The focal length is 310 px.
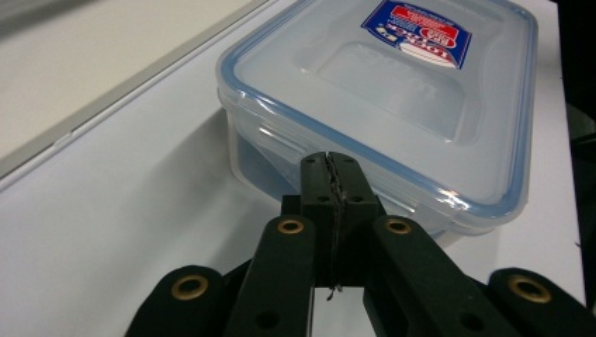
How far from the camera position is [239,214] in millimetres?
155

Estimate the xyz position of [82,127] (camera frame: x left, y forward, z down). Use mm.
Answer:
(119, 167, -23)

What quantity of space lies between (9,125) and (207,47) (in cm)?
13.1

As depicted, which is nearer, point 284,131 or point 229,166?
point 284,131

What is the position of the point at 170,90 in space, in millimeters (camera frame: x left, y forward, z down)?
(84, 200, -52)

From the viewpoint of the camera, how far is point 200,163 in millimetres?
170

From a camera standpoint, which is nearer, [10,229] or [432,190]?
[432,190]

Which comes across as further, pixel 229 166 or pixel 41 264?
pixel 229 166

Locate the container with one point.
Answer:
[394, 98]

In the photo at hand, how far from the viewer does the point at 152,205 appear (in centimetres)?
15.1

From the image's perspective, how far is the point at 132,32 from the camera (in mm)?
207

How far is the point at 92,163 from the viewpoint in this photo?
0.159m

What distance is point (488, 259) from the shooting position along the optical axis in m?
0.161

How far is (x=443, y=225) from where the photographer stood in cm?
11.3

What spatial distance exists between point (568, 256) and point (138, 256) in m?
0.226

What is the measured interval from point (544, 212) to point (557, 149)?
0.071 meters

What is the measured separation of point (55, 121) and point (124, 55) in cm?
6.2

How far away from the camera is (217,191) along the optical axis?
0.528ft
